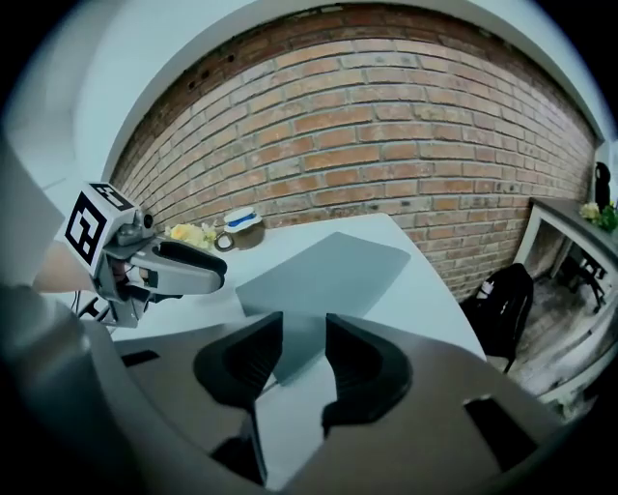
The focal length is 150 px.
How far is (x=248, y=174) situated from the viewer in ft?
1.534

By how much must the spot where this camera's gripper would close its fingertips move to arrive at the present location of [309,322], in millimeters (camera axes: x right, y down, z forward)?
(9, 31, 39)

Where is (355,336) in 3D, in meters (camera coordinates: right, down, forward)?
(0.025, 0.049, 0.067)

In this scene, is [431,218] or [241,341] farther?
[431,218]

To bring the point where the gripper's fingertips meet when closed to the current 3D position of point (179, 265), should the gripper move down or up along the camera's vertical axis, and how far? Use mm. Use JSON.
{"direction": "up", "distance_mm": 31}

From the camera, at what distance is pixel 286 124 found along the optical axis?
1.213 feet

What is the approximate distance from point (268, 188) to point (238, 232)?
23.7 cm

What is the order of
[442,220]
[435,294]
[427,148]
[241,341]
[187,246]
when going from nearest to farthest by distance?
[241,341], [435,294], [187,246], [427,148], [442,220]

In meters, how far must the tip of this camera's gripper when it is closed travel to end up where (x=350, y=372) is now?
0.055

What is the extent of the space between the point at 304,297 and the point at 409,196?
46.6 cm

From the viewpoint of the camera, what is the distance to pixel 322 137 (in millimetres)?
376

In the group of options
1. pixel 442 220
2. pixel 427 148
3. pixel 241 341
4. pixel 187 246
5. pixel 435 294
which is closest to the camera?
pixel 241 341

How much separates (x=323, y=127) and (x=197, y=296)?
52.1cm

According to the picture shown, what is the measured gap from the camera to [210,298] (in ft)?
0.713

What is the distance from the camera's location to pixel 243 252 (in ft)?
1.108

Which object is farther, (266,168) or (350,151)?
(266,168)

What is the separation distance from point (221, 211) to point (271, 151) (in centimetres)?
32.9

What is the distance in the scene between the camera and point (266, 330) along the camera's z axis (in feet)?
0.270

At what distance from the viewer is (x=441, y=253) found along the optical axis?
481mm

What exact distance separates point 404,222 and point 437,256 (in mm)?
245

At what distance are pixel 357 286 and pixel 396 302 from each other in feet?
0.163

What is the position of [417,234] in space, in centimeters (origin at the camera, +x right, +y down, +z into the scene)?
(40.7, -3.4, 46.6)

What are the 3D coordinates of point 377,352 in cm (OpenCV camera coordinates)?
(3.0, 4.7, 5.2)

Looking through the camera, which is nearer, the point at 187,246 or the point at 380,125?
the point at 187,246

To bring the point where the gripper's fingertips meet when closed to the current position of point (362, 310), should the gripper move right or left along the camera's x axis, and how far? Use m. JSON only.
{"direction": "right", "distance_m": 0.067}

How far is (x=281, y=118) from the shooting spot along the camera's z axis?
362 millimetres

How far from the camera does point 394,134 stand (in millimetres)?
330
